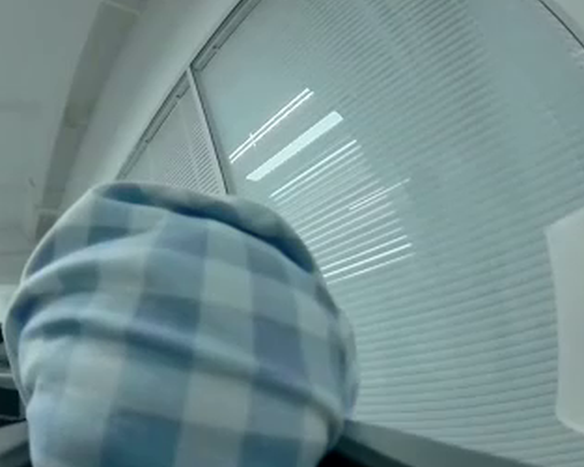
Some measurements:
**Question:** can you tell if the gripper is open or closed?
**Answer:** no, the gripper's jaws can't be seen clearly enough to tell.

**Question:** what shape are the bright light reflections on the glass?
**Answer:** long, thin strips

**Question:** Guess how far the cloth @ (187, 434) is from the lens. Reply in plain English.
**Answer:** The image puts the cloth @ (187, 434) at a depth of 0.05 metres.

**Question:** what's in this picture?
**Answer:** a bunched blue-and-white checked cloth fills the lower left, in front of a glass panel with closed blinds and bright light reflections.

